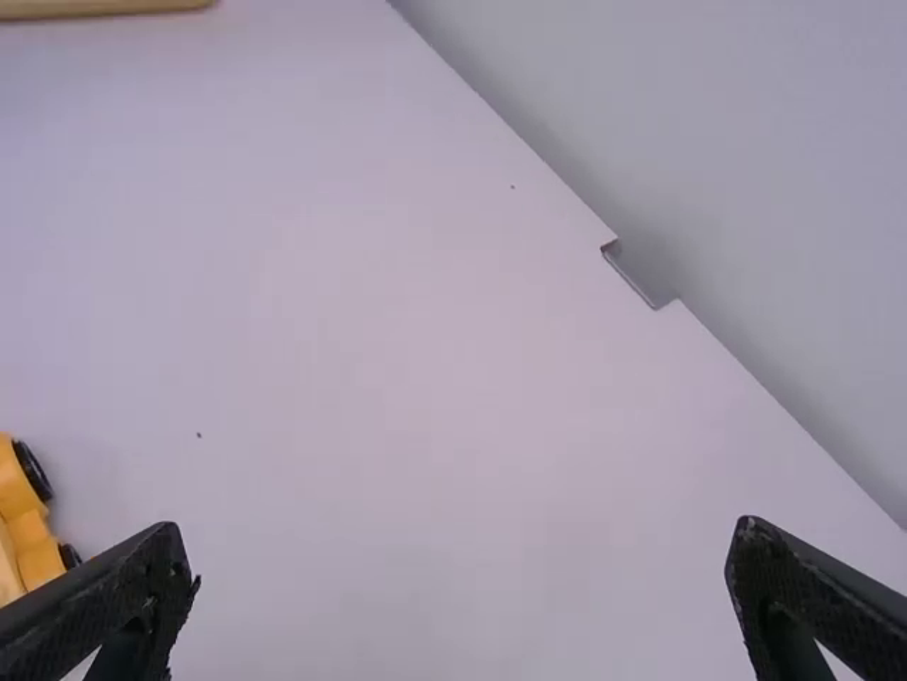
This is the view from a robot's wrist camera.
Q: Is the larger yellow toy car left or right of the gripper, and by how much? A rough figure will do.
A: Left: 150mm.
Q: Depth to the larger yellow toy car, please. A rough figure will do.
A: 194mm.
